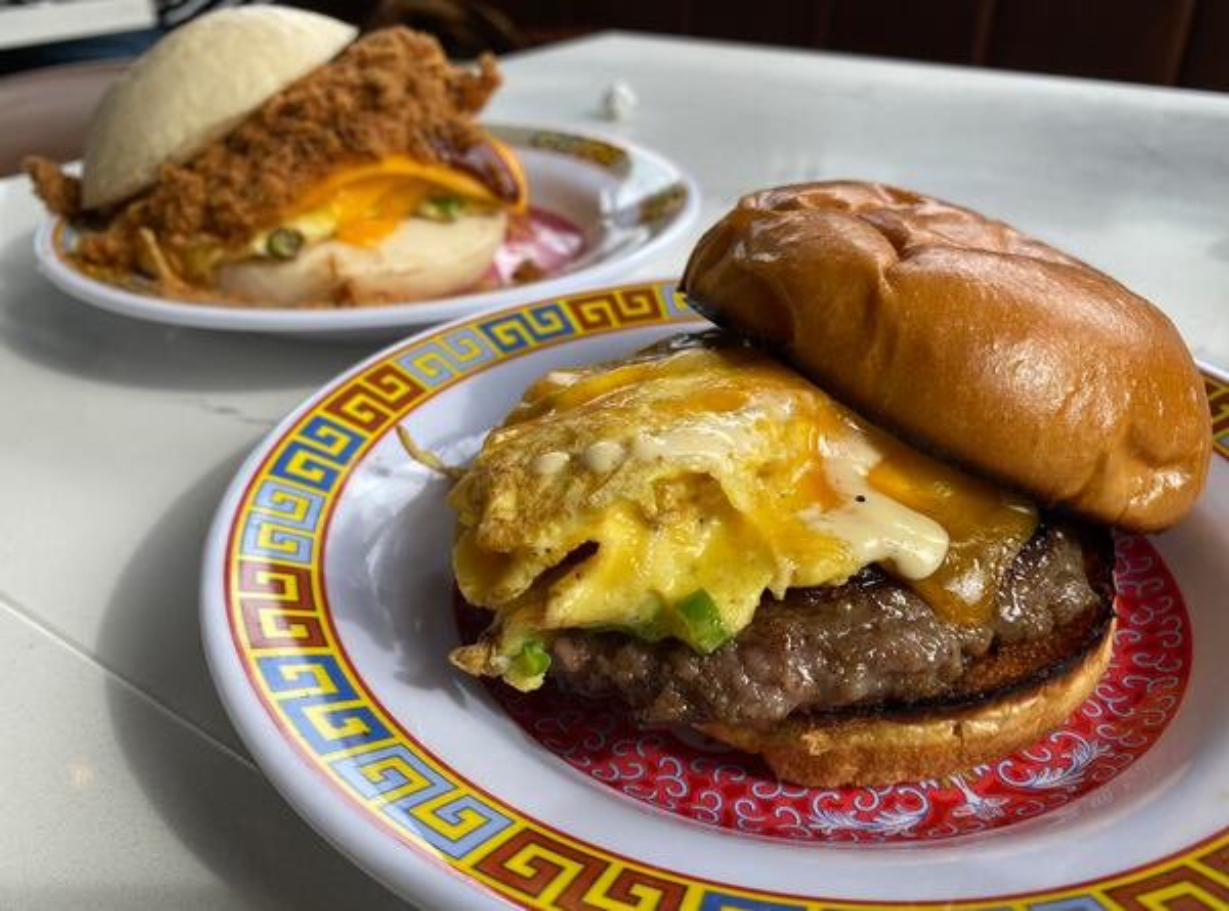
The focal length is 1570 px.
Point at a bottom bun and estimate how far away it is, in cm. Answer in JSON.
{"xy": [918, 731], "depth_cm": 27.7}
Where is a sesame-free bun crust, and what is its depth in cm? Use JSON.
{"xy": [969, 342], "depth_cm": 27.2}
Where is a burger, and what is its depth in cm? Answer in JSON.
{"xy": [838, 490], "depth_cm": 27.5}
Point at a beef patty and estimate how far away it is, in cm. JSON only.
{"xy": [863, 643], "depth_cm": 27.2}
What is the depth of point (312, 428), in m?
0.336
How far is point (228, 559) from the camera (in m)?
0.290
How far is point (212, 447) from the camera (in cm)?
37.3
